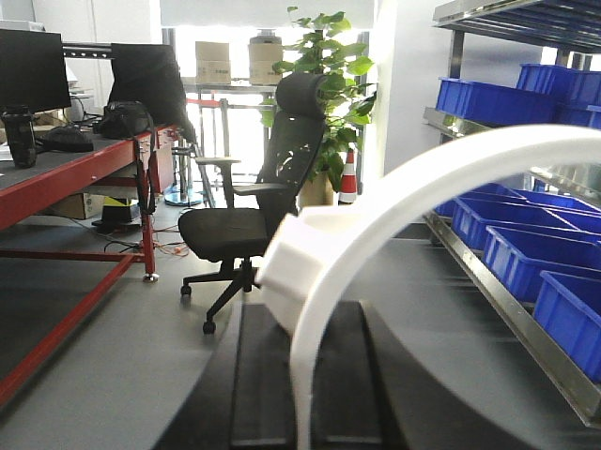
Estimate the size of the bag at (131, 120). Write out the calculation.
Actual size ≈ 25.4 cm
Opposite edges: (100, 120), (151, 120)
Size in pixels = 151 - 100 = 51 px
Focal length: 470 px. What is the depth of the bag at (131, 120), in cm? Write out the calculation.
Distance = focal length · actual size / size in pixels = 470 · 25.4 / 51 = 234.1 cm
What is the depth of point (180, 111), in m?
2.638
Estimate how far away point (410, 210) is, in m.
0.080
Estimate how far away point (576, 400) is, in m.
1.255
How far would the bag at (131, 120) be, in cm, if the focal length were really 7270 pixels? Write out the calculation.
Distance = focal length · actual size / size in pixels = 7270 · 25.4 / 51 = 3620.7 cm
